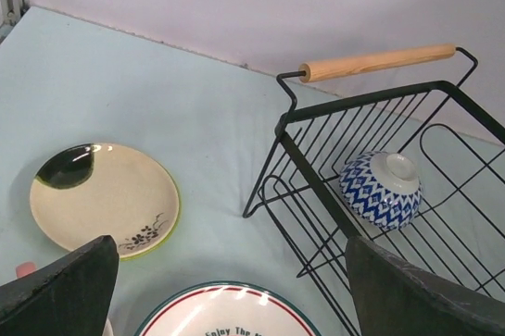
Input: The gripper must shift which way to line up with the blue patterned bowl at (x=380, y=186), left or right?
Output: Right.
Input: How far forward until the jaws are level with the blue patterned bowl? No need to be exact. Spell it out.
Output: Two hundred forty-three millimetres.
